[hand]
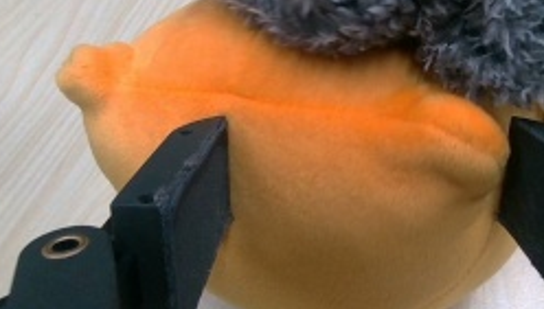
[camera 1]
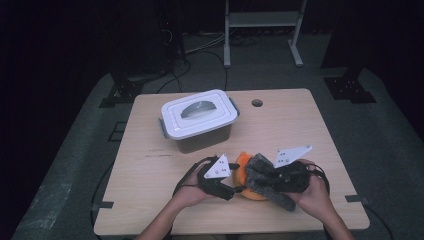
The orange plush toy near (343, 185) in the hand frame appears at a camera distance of 86 mm.
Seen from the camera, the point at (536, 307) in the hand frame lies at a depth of 166 mm.
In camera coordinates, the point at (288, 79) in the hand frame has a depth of 93 mm.
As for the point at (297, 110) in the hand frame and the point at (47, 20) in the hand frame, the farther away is the point at (47, 20) in the hand frame.
